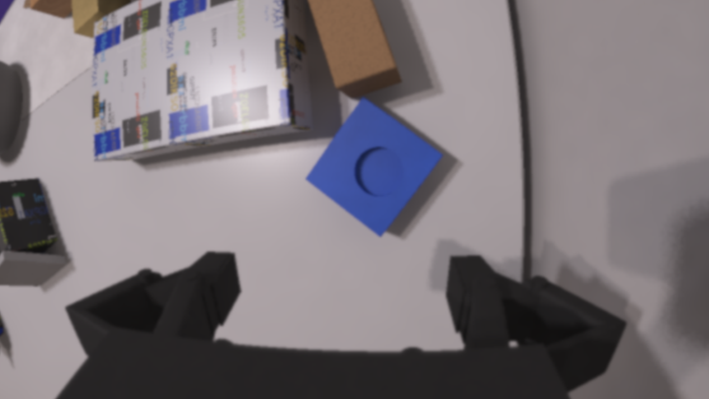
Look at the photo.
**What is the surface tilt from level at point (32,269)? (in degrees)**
74

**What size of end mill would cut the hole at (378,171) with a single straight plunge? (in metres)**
0.030

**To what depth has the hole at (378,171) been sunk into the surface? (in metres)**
0.006

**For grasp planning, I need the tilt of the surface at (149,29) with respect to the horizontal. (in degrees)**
0

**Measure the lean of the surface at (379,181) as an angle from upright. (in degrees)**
90

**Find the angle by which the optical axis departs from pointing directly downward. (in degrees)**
13

